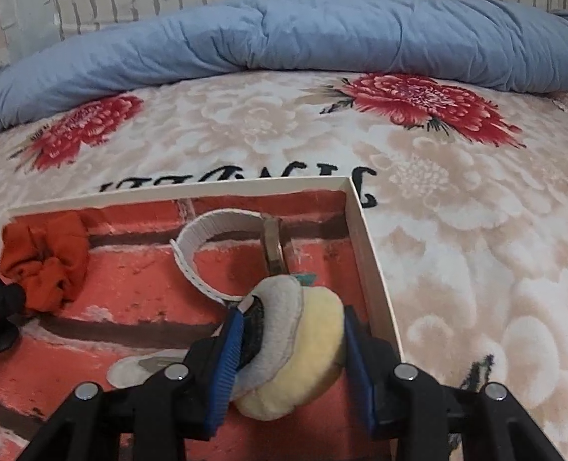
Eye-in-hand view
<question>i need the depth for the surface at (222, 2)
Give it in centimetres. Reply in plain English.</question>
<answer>Looking through the camera, the surface at (222, 2) is about 53.2 centimetres away.</answer>
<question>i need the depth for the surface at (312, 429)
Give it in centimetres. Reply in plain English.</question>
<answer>Looking through the camera, the surface at (312, 429) is about 12.1 centimetres away.</answer>
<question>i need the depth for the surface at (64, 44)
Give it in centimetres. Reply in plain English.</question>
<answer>Looking through the camera, the surface at (64, 44) is about 54.3 centimetres away.</answer>
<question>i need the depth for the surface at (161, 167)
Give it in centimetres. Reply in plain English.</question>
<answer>Looking through the camera, the surface at (161, 167) is about 29.4 centimetres away.</answer>
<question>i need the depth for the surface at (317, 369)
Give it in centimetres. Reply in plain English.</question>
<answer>Looking through the camera, the surface at (317, 369) is about 9.5 centimetres away.</answer>
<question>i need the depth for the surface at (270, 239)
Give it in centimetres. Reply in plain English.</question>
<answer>Looking through the camera, the surface at (270, 239) is about 15.8 centimetres away.</answer>
